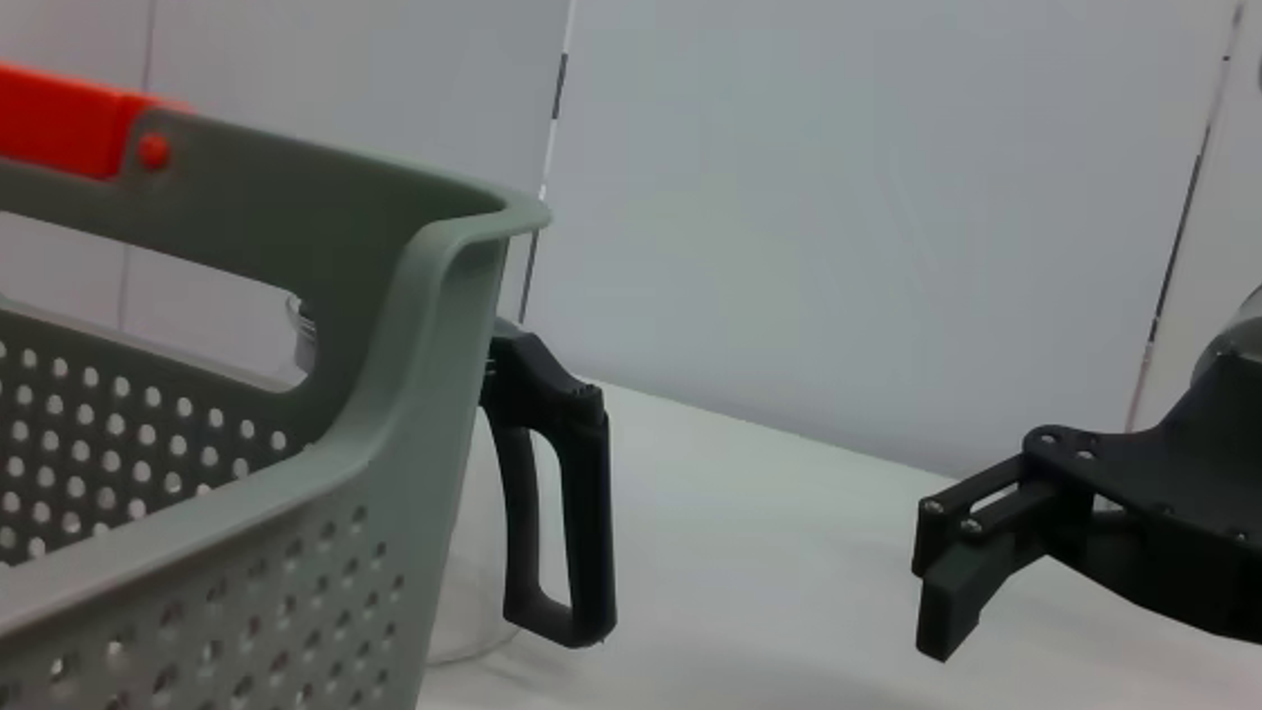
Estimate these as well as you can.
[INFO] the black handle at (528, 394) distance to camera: 18.2 inches
